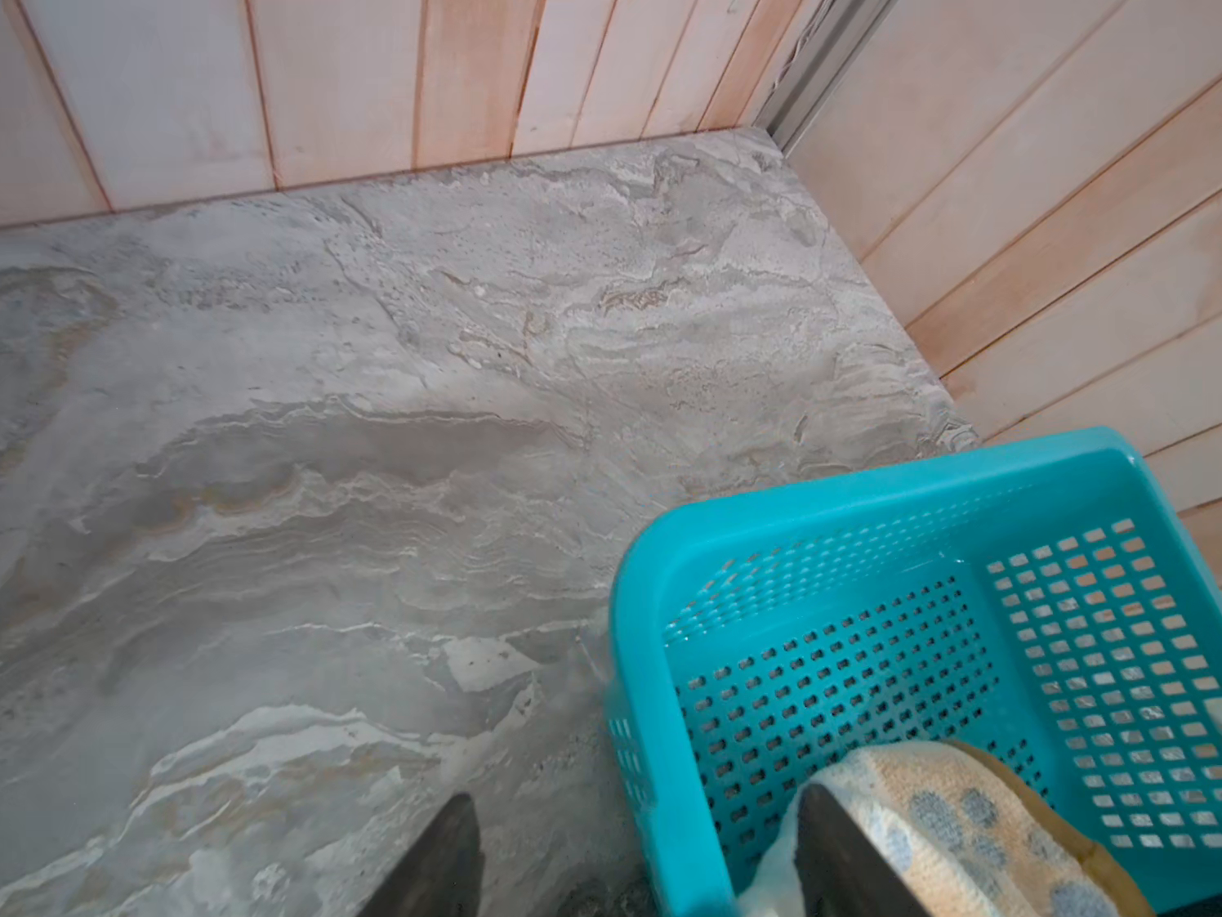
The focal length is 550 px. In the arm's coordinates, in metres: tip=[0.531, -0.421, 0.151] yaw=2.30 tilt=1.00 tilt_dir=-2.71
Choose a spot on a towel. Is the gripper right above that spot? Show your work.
Towel: at (1032, 896)
Going straight down, the gripper lands at: (482, 814)
Error right in the picture: about 0.208 m
Error up in the picture: about -0.029 m
Picture right, in the arm's axes = (cos(yaw), sin(yaw)) = (cos(2.30), sin(2.30)) = (-0.666, 0.746)
Picture up, in the arm's axes = (-sin(yaw), cos(yaw)) = (-0.746, -0.666)
Move = error right * picture right + error up * picture up = 0.208 * (-0.666, 0.746) + (-0.029) * (-0.746, -0.666) = (-0.117, 0.174) m
Target = tip + move = (0.531, -0.421) + (-0.117, 0.174) = (0.414, -0.247) m
Distance to move = sqrt((-0.117)^2 + 0.174^2) = 0.210 m
Lined up (within 0.02 m)? 0.210 >= 0.02, so no
